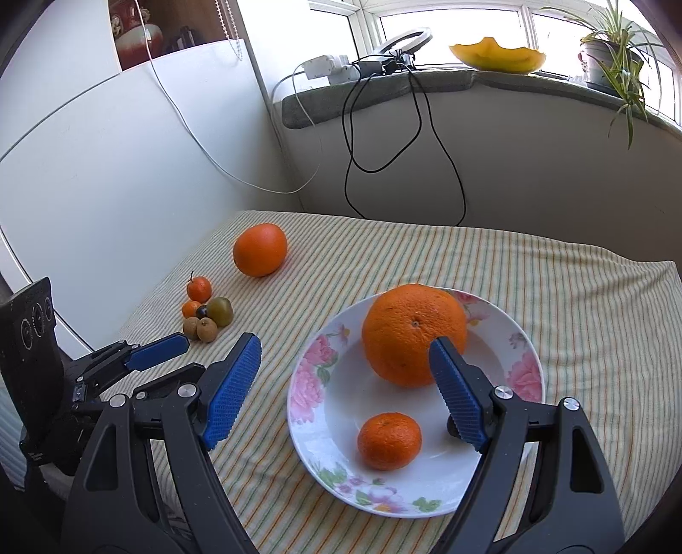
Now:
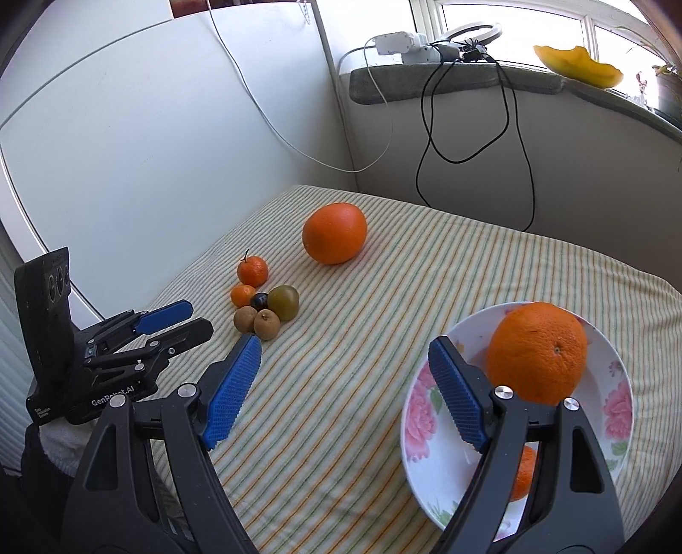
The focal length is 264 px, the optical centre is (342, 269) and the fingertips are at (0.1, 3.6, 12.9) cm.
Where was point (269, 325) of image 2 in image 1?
[207, 329]
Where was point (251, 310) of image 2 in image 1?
[195, 319]
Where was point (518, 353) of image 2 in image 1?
[375, 329]
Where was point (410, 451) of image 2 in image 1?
[294, 416]
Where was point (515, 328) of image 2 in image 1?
[376, 307]
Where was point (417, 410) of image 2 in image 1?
[303, 383]
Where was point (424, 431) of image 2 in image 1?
[310, 400]
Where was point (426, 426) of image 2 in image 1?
[312, 396]
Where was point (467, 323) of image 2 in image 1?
[350, 311]
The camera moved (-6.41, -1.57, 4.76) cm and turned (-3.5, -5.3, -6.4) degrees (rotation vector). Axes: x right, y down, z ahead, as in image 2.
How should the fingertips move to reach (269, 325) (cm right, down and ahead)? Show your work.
In image 1: (207, 329)
Lens distortion: too large to triangulate
Depth by eye ≈ 22.7 cm
Right of the camera ≈ -6.5 cm
Down from the camera ≈ 5.0 cm
From the fingertips = (right, down, depth) − fingertips = (-6.5, 5.0, 22.7) − (0.1, 3.6, 12.9) = (-6.6, 1.4, 9.8) cm
Is that point where the fingertips would close? no
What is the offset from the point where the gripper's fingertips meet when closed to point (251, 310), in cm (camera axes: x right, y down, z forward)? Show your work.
In image 1: (195, 319)
Lens distortion: too large to triangulate
Depth by eye ≈ 24.2 cm
Right of the camera ≈ -8.8 cm
Down from the camera ≈ 4.0 cm
From the fingertips = (right, down, depth) − fingertips = (-8.8, 4.0, 24.2) − (0.1, 3.6, 12.9) = (-8.9, 0.4, 11.3) cm
Is that point where the fingertips would close? no
